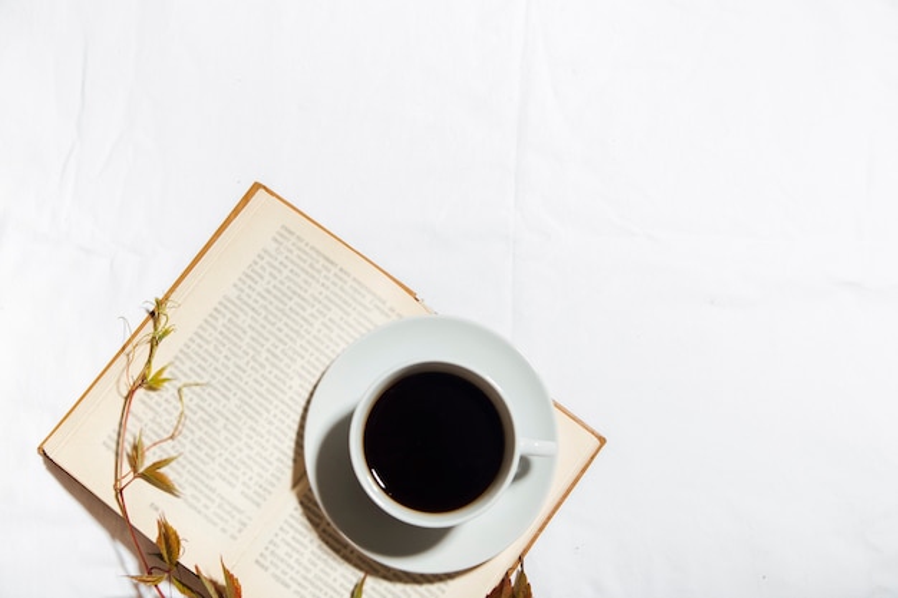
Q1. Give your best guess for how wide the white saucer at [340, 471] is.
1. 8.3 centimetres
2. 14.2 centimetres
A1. 2

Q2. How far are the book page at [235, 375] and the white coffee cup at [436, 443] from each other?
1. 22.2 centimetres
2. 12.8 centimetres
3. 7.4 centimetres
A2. 2

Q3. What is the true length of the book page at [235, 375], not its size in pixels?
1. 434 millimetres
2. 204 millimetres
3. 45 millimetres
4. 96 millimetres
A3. 2

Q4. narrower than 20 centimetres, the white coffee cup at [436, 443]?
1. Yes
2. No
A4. 1

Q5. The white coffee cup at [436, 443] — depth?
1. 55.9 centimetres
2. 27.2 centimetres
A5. 1

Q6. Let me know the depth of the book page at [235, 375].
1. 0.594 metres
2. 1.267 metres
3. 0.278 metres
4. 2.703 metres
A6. 1

